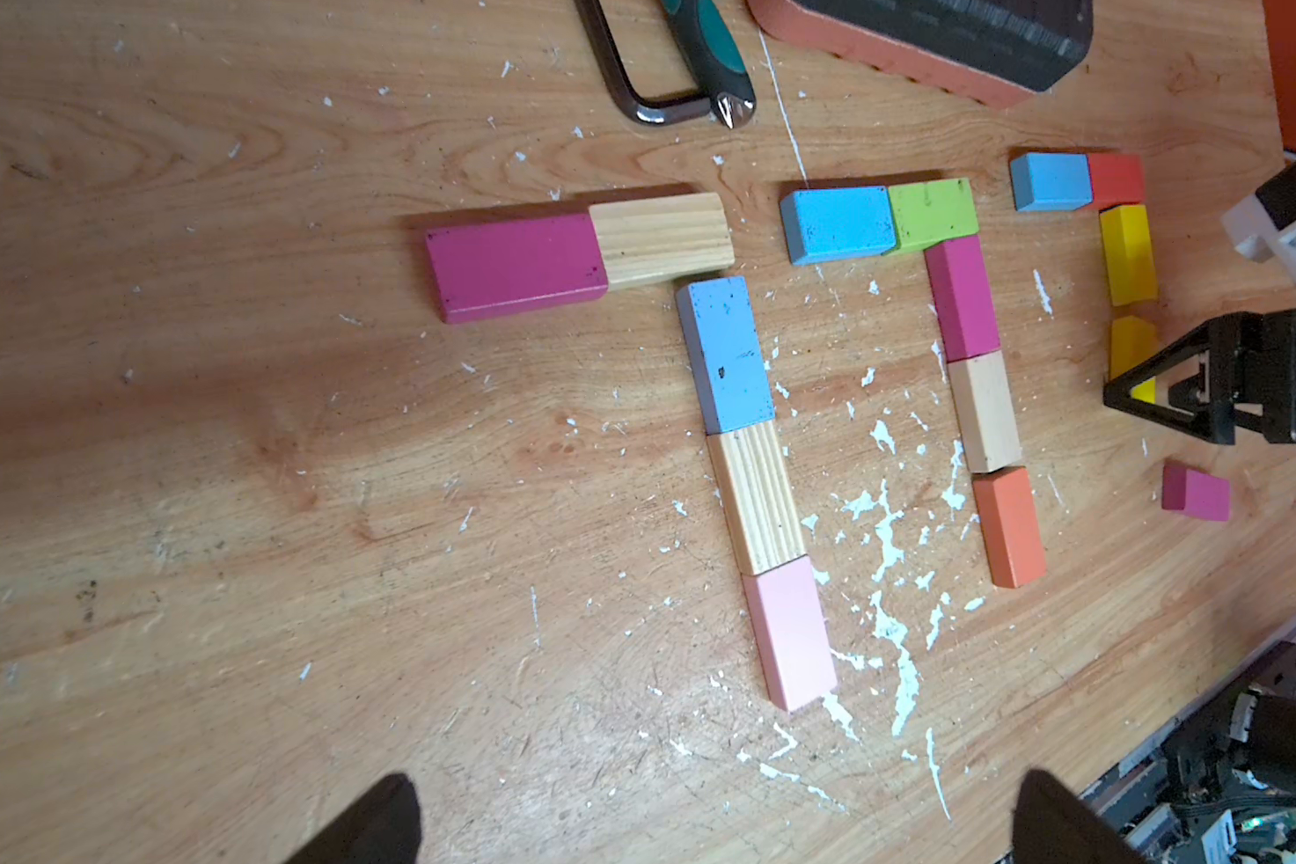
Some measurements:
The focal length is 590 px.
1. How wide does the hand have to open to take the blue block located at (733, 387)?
Around 3.1 centimeters.
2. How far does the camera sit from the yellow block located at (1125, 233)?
Around 39.4 centimeters.
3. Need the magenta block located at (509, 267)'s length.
Around 5.9 centimeters.
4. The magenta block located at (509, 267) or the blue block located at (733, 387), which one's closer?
The magenta block.
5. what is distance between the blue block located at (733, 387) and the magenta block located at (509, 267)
Around 9.8 centimeters.
